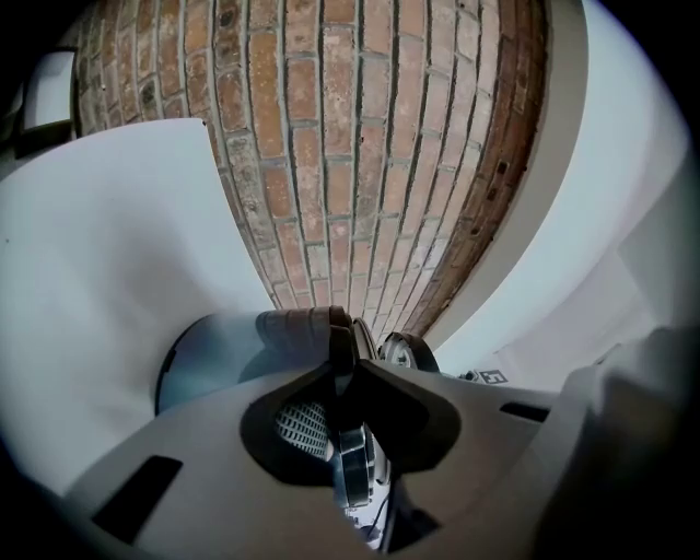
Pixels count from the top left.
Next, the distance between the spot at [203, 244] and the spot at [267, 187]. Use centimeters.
16 centimeters
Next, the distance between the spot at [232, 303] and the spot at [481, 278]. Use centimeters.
67 centimeters
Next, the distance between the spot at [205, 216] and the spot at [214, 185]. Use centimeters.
7 centimeters
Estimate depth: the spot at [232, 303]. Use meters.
0.25 meters
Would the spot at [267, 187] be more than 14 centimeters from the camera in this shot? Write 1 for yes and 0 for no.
1
